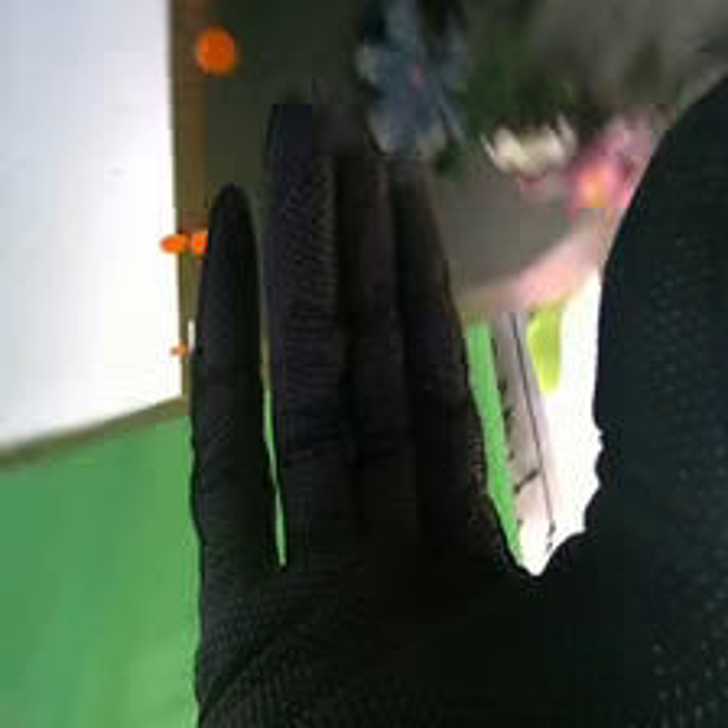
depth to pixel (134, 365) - 0.284m.
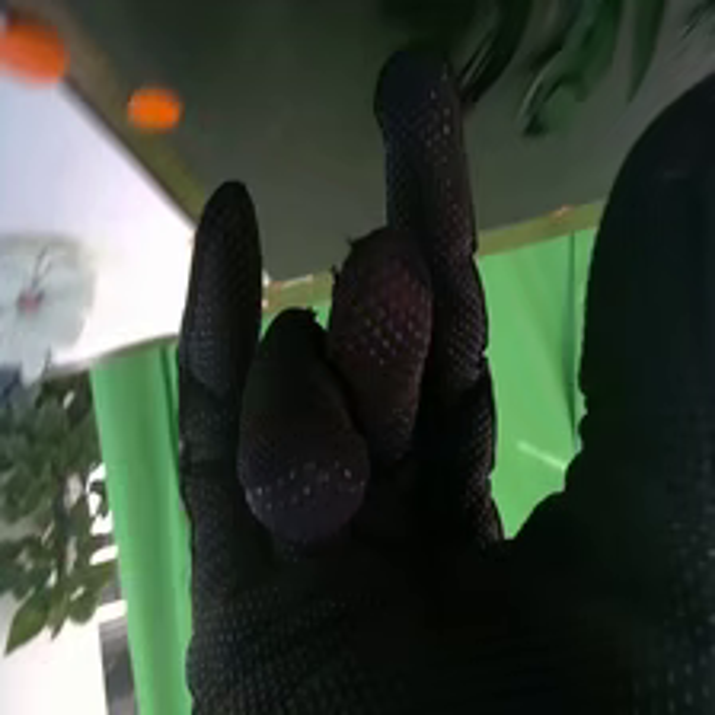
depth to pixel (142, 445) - 1.222m.
